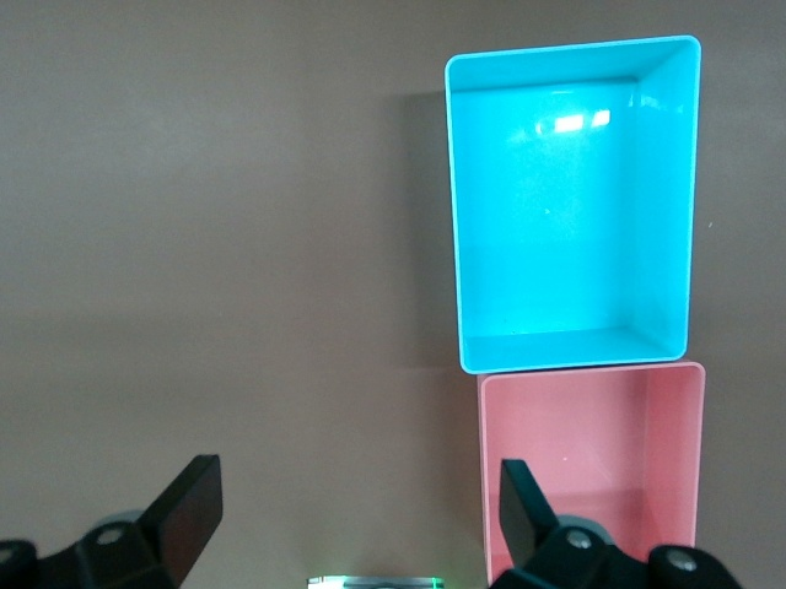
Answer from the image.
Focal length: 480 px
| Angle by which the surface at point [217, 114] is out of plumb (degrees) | 90 deg |
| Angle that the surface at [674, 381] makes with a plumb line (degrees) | 6 deg |
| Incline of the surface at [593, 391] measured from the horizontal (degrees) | 0 deg |
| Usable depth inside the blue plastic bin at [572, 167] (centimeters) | 10.0 cm |
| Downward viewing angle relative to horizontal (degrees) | 79 deg |
